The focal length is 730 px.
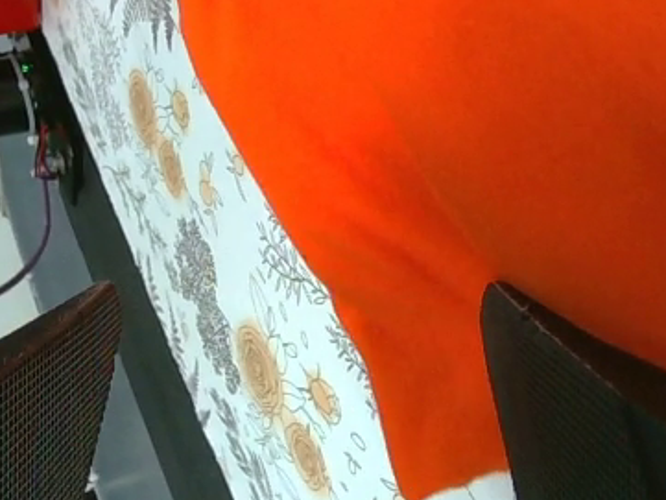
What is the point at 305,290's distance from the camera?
0.813ft

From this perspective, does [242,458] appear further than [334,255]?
Yes

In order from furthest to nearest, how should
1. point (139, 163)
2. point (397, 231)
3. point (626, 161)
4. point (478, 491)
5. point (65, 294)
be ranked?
point (65, 294) > point (139, 163) > point (478, 491) > point (397, 231) > point (626, 161)

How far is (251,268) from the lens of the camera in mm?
284

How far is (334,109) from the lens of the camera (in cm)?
17.0

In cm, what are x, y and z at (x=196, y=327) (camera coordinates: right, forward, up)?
(-6.9, 36.5, -3.8)

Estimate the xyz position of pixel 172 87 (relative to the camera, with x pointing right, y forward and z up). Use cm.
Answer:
(-7.0, 31.2, 7.1)

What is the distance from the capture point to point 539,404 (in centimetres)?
11.6

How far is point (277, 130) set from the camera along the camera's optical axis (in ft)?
0.623

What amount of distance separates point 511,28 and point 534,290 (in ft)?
0.163

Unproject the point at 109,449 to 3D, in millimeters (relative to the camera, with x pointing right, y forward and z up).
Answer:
(-213, 696, -190)

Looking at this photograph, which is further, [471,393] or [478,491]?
[478,491]

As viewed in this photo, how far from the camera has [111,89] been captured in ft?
1.305

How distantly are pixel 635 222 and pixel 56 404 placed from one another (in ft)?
0.316

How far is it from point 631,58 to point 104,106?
365 mm

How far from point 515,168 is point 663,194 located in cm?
2.7

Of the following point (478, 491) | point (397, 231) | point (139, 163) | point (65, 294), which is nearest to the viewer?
point (397, 231)

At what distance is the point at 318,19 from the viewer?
16.6 cm

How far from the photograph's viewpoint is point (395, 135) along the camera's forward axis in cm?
15.7

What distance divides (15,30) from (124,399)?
0.964ft

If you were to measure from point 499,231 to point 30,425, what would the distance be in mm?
89

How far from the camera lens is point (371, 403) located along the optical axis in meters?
0.228

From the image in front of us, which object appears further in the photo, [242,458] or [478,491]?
[242,458]
